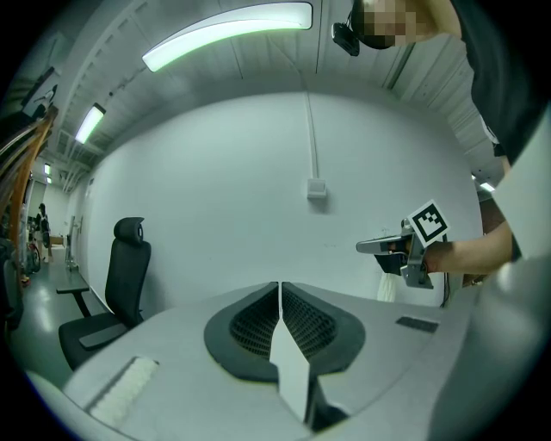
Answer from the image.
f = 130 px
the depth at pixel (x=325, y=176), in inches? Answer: The camera is 24.9in from pixel (x=325, y=176).
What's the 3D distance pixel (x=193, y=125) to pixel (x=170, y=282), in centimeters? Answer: I'd say 117.5cm.
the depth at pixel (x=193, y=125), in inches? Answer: It's roughly 31.9in from the lens.
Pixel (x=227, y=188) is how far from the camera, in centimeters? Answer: That's 67.4cm.
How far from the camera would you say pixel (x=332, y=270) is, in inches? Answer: The camera is 21.9in from pixel (x=332, y=270).
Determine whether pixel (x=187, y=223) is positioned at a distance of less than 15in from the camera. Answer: no
